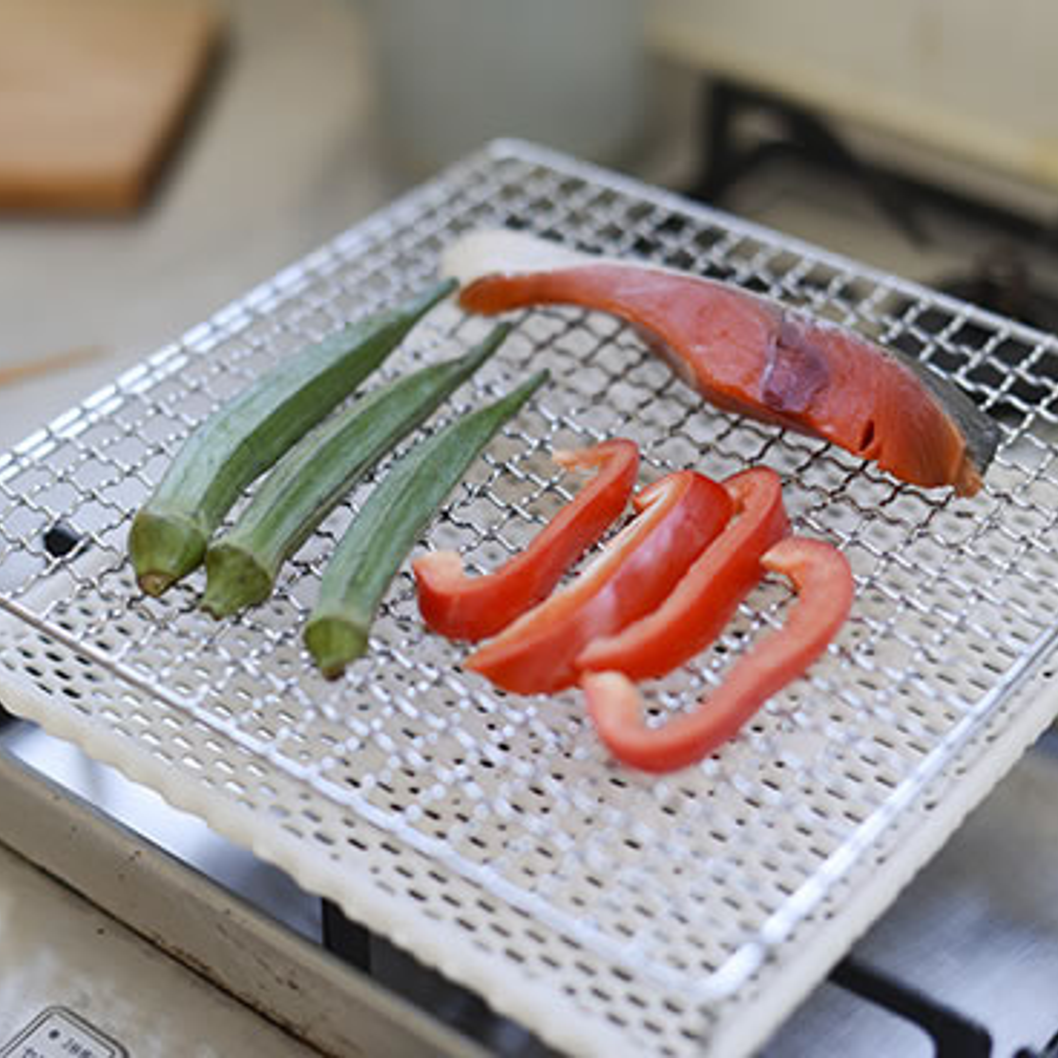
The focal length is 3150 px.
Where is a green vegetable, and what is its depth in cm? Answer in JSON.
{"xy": [257, 438], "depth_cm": 77.6}
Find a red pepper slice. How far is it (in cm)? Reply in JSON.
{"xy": [610, 585], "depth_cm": 71.6}
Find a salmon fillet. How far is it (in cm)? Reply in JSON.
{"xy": [748, 357], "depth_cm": 76.9}
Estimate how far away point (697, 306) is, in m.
0.785
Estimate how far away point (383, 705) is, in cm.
72.1
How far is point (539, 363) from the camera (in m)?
0.825
